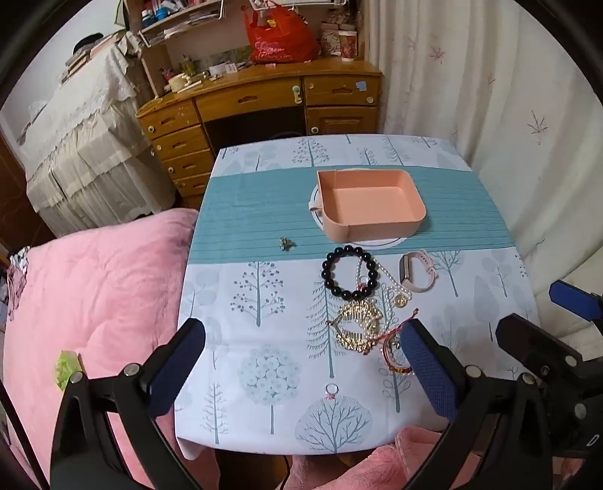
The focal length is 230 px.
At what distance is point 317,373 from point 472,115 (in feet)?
2.21

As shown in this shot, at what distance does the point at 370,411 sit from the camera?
246 millimetres

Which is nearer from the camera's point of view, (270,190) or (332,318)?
(332,318)

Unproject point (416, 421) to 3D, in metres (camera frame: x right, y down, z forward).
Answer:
(0.158, 0.225, 0.227)

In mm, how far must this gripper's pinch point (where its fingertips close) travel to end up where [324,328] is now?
196

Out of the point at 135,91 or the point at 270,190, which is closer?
the point at 270,190

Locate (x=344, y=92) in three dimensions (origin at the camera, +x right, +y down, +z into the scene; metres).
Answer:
(0.193, -0.713, 0.815)

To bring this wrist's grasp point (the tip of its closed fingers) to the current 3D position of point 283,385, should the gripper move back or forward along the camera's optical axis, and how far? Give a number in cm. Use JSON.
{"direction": "forward", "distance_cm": 14.6}

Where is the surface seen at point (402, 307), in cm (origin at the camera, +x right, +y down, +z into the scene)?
(15.0, 7.5, 31.3)

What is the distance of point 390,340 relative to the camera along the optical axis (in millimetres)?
291

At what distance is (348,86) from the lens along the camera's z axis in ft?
2.58

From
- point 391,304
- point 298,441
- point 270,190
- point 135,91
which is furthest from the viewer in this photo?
point 135,91

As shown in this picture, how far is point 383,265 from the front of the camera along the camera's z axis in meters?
0.35

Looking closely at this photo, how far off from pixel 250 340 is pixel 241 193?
29.7 centimetres

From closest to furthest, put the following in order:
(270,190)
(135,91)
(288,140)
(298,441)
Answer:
(298,441) → (270,190) → (288,140) → (135,91)

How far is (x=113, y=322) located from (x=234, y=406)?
0.48m

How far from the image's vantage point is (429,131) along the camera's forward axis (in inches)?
24.33

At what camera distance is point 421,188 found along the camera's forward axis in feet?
1.40

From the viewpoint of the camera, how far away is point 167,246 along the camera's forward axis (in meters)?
0.58

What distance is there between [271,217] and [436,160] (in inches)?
17.01

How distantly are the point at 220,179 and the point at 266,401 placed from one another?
455 mm

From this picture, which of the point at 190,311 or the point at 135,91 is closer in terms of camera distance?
the point at 190,311

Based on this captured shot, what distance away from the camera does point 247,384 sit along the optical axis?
0.28 metres

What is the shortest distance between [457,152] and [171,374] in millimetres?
729

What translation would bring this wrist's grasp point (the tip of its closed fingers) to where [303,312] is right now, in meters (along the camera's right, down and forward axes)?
(0.006, 0.046, 0.195)

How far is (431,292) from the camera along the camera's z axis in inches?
12.53

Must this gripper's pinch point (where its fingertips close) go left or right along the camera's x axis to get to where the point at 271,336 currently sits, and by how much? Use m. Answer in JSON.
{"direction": "left", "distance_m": 0.040}
